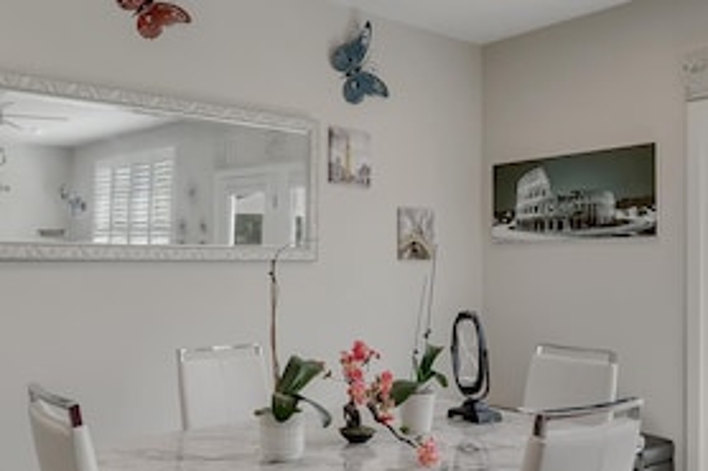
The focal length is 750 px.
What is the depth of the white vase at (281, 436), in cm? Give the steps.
Edge pixels: (267, 409), (267, 461)
Actual size ≈ 14.4 cm
Size in pixels = 461 − 409 = 52 px
Distance = focal length × actual size / size in pixels = 750 × 14.4 / 52 = 207.7 cm
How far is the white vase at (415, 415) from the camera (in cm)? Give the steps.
Edge pixels: (419, 388), (419, 438)
Actual size ≈ 15.8 cm
Size in pixels = 438 − 388 = 50 px
Distance = focal length × actual size / size in pixels = 750 × 15.8 / 50 = 237.0 cm
